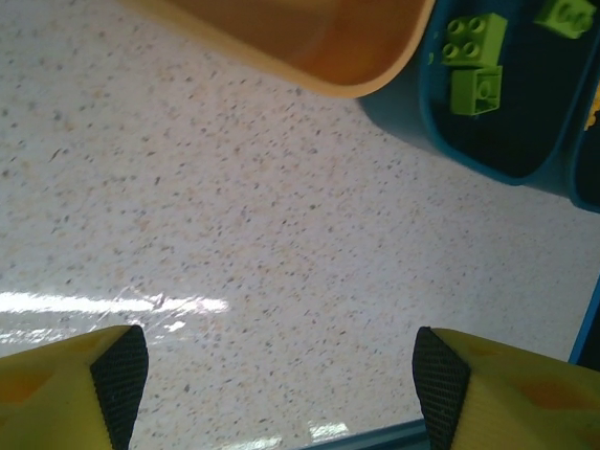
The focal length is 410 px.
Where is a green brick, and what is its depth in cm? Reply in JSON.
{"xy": [475, 37], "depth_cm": 27.5}
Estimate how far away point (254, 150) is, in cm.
23.5
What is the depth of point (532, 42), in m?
0.32
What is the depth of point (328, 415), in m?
0.33
